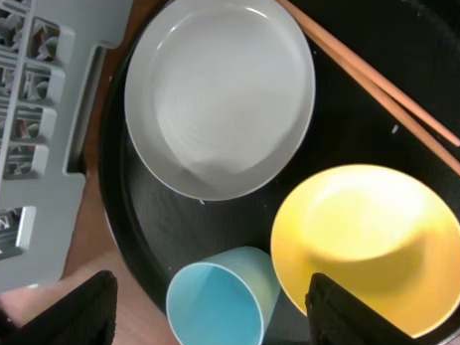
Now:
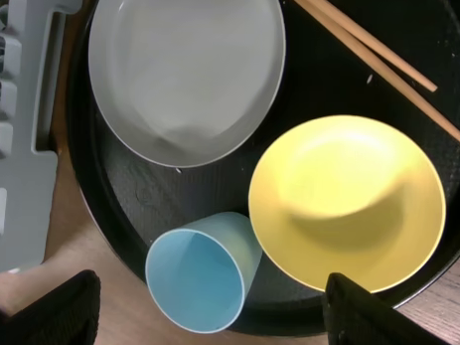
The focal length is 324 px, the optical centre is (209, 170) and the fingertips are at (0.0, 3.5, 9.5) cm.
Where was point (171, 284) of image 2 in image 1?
[190, 317]
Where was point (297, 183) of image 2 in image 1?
[319, 225]
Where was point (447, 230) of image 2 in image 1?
out of view
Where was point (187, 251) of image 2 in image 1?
[207, 283]
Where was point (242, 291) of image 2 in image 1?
[261, 327]
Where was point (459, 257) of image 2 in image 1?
out of view
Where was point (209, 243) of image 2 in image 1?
[229, 277]
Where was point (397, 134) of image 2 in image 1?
[422, 188]
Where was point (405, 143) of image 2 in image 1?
[430, 197]
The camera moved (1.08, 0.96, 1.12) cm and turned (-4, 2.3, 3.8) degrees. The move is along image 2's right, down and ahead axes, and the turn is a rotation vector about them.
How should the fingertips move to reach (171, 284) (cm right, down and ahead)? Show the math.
Match in image 1: (190, 317)
Lens distortion: small
With the camera's turn undone = (190, 317) rotated by (4, -2.3, -3.8) degrees = (186, 292)
Parallax in x = 186 - 171 = 15 px
Pixels from centre = 186 - 209 = -23 px
Depth = (focal length * move right - pixels from centre * move ahead) / parallax = (324 * 1.08 - (-23) * 1.12) / 15 = (349.92 - (-25.76)) / 15 = 375.68 / 15 = 25.0 cm
Right of the camera = (x - centre x) * depth / focal length = (171 - 209) * 25.0 / 324 = -2.9 cm
Down from the camera = (y - centre y) * depth / focal length = (284 - 170) * 25.0 / 324 = 8.8 cm
Offset = (right, down, depth) - fingertips = (-2.9, 8.8, 25.0) - (0.0, 3.5, 9.5) = (-2.9, 5.3, 15.5) cm
Between the fingers? no
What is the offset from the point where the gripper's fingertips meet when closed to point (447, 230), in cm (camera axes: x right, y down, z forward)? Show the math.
Match in image 1: out of view, so can't triangulate
Estimated depth ≈ 21.8 cm
Right of the camera ≈ 16.2 cm
Down from the camera ≈ 4.1 cm
Offset = (right, down, depth) - fingertips = (16.2, 4.1, 21.8) - (0.0, 3.5, 9.5) = (16.2, 0.6, 12.3) cm
Between the fingers? no
